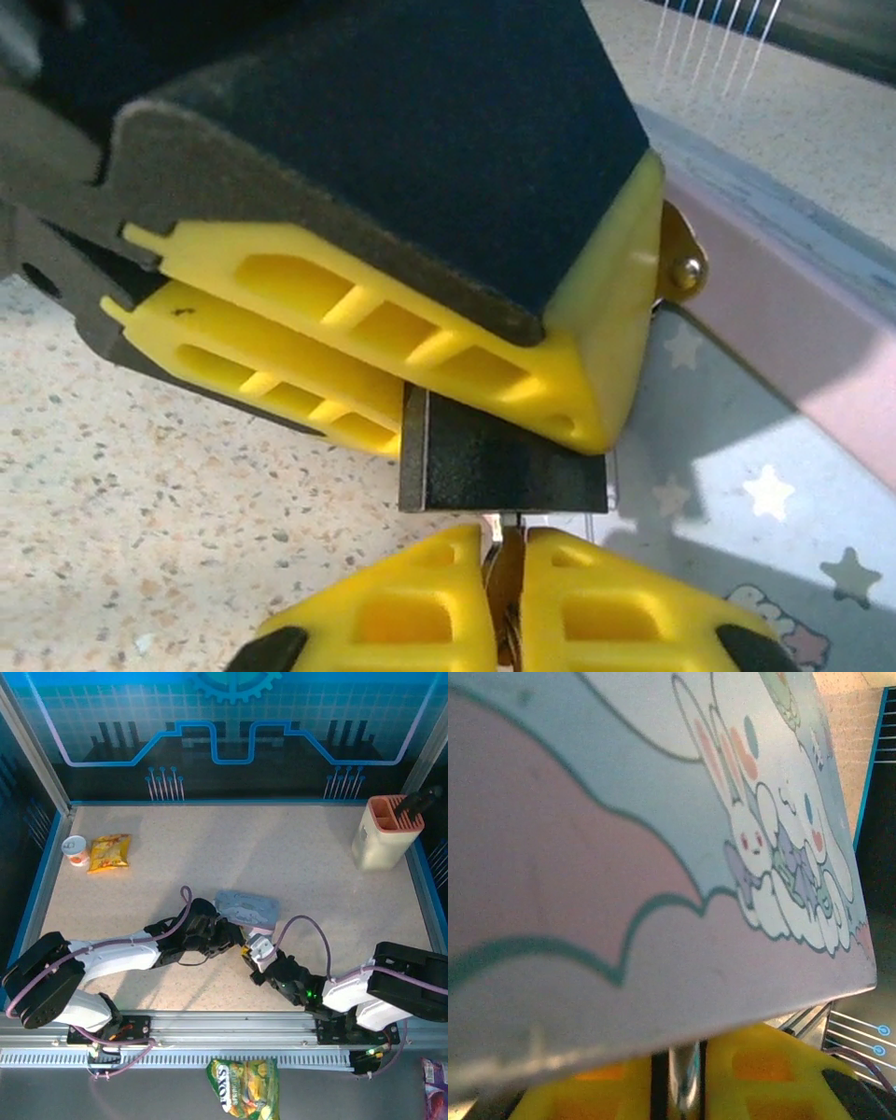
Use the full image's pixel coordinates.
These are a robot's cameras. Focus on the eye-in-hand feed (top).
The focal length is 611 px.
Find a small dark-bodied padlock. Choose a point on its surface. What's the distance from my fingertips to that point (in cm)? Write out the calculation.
Where the fingertips would meet: at (509, 562), depth ≈ 9.3 cm
Small dark-bodied padlock: at (499, 467), depth ≈ 8.2 cm
Ahead = object depth - fingertip depth = 8.2 - 9.3 = -1.1 cm
Right of the fingertips ≈ -0.2 cm
Down from the fingertips ≈ -1.7 cm
Total distance = sqrt(ahead^2 + right^2 + down^2) = sqrt((-1.1)^2 + (-0.2)^2 + (-1.7)^2) = 2.0 cm
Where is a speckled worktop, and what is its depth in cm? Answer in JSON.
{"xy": [155, 547], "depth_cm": 16.1}
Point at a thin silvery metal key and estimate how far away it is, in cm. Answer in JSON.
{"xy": [502, 537], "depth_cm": 8.7}
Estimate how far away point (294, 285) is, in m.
0.060
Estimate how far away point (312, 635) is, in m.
0.063
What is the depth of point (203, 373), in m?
0.080
